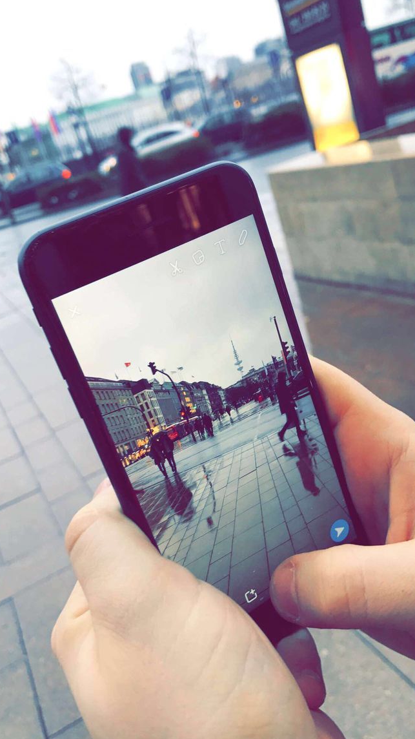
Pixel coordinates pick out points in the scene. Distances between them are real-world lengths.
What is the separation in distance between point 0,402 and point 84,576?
15.5 feet

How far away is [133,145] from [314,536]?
22.2 m

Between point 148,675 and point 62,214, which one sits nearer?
point 148,675

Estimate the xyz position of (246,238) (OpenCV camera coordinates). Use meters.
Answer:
(0.08, -0.26, 1.16)

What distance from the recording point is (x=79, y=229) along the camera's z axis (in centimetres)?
103

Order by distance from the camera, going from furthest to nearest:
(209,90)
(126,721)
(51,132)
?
(209,90)
(51,132)
(126,721)

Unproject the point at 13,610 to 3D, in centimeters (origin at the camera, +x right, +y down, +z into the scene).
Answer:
(-94, 116, 275)

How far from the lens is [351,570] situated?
976 mm

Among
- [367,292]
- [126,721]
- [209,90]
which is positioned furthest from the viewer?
[209,90]

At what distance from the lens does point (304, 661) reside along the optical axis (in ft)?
3.77

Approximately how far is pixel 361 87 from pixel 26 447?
605cm

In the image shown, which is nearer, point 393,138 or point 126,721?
point 126,721

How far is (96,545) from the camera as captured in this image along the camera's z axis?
0.96 metres

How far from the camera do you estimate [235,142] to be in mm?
22862

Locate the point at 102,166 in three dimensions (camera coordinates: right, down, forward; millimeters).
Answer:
(-4021, -7729, 22133)

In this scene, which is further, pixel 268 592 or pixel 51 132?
pixel 51 132

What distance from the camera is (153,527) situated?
3.61 feet

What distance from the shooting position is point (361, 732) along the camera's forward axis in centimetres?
184

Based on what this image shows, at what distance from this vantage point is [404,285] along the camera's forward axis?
15.6ft

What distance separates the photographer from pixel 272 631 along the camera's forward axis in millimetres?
1183

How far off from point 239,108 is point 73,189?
7734mm

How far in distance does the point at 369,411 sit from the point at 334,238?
14.0 ft

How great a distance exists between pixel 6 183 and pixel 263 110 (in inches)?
431
